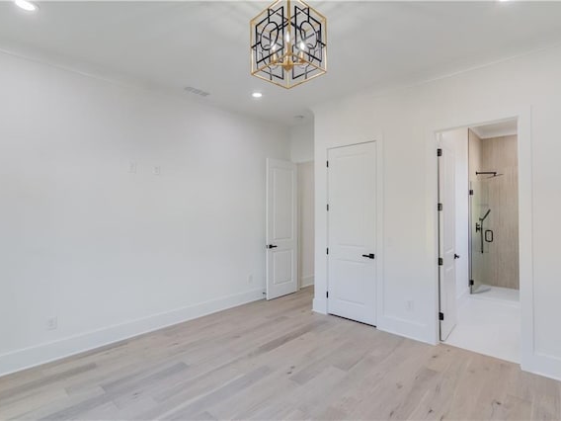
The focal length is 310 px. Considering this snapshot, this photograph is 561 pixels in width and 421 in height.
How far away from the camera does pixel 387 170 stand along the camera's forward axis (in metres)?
3.78

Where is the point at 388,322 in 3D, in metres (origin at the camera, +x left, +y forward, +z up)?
(-1.31, 3.76, -1.36)

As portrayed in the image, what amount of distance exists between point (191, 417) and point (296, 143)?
4434 millimetres

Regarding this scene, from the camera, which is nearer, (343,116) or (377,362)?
(377,362)

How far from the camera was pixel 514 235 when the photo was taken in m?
5.58

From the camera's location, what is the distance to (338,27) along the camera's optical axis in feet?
8.56

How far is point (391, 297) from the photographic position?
12.3ft

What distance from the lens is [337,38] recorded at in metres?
2.77

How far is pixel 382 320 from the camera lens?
381 centimetres

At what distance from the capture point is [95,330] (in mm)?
3336

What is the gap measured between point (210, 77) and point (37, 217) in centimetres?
232

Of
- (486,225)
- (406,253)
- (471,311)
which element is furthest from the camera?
(486,225)

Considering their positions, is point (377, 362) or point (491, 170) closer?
point (377, 362)

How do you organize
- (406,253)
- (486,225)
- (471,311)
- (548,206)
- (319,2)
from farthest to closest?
(486,225), (471,311), (406,253), (548,206), (319,2)

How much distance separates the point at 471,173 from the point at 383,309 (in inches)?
132

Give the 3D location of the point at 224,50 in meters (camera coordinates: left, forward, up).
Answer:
(0.54, 2.99, 1.55)

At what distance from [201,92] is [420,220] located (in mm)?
3130

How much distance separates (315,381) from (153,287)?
2.28 metres

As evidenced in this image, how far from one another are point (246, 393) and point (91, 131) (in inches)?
120

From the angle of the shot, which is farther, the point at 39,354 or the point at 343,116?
the point at 343,116

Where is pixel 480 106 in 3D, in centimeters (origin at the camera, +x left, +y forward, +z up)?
(-202, 314, 105)

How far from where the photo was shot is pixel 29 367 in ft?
9.50

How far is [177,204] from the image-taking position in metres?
4.08
